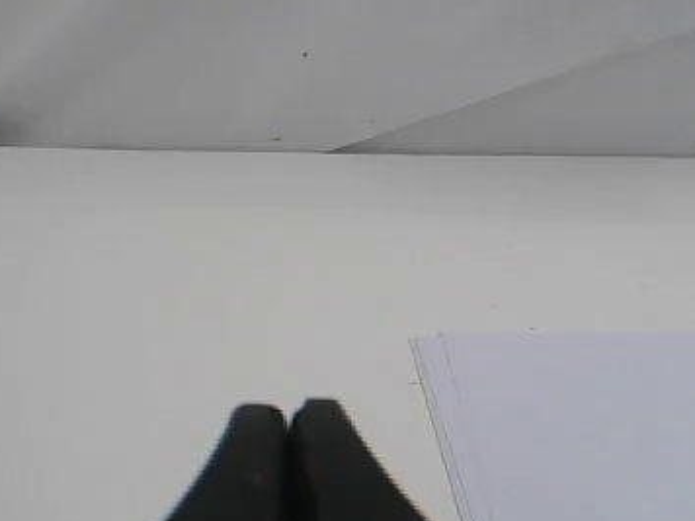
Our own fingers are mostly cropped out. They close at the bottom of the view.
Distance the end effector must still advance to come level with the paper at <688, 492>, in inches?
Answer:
9.7 inches
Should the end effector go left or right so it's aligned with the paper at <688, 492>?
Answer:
right
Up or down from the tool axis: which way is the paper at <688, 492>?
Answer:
down
